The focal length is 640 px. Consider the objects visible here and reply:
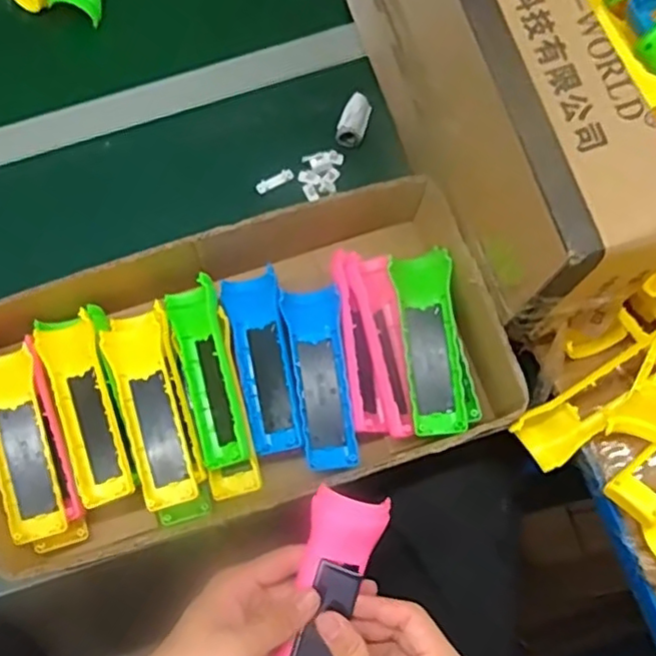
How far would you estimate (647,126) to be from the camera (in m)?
0.419

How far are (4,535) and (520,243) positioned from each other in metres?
0.440

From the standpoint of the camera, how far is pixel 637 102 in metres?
0.422

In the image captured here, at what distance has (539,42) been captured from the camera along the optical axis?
439 millimetres

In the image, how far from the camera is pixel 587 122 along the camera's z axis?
42.1 cm

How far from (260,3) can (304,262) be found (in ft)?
1.177

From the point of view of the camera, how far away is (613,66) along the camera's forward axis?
1.415ft

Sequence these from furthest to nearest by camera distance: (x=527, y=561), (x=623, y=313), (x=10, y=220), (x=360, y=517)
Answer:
(x=527, y=561), (x=10, y=220), (x=623, y=313), (x=360, y=517)

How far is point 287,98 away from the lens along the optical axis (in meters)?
0.673

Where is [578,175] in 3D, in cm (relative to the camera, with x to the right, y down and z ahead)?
(14.9, -8.9, 40.9)

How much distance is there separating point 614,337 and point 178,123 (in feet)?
1.514

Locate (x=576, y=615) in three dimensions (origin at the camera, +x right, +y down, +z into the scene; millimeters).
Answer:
(395, 464, 1006)

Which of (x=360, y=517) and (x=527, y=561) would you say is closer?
(x=360, y=517)

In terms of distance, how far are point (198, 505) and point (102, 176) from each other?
14.11 inches

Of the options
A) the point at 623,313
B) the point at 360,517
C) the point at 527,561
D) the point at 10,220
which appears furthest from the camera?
the point at 527,561

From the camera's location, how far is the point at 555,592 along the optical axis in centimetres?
103.6

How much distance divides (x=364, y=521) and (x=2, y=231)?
473mm

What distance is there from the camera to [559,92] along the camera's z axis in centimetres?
42.7

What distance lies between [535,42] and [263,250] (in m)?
0.260

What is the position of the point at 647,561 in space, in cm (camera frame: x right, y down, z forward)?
(23.9, 17.8, 48.1)

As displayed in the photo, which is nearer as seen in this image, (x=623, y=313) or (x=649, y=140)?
(x=649, y=140)

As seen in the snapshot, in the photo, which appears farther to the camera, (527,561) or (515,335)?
(527,561)

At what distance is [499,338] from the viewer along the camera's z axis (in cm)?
51.4
